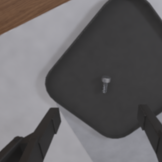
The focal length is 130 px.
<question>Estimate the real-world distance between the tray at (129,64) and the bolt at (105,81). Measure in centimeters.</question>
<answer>6.2 cm</answer>
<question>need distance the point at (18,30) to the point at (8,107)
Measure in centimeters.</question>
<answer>19.2 cm</answer>
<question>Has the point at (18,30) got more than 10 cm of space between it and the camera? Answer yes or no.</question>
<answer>Yes</answer>
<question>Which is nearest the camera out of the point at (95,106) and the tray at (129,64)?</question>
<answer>The tray at (129,64)</answer>
